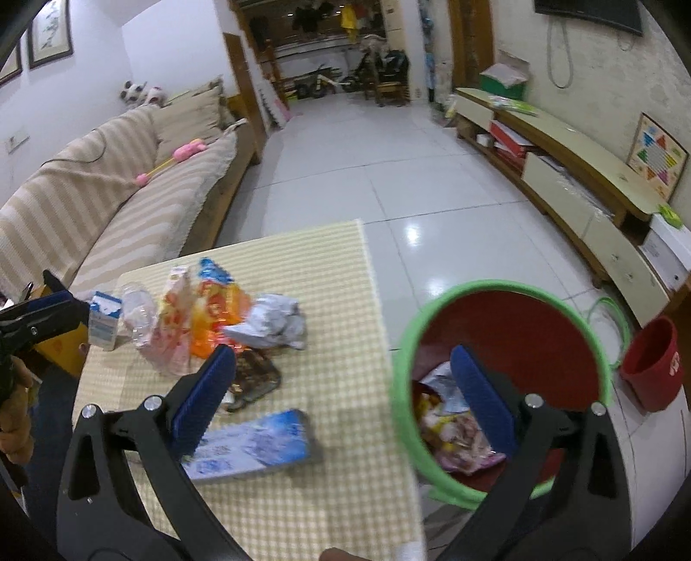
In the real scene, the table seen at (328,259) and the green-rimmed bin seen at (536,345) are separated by 31 centimetres, point to point.
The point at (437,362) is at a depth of 27 centimetres.
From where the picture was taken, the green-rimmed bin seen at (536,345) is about 27 centimetres away.
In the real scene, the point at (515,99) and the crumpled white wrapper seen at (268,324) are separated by 191 centimetres, point to point.
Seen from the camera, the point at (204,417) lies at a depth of 7 centimetres.
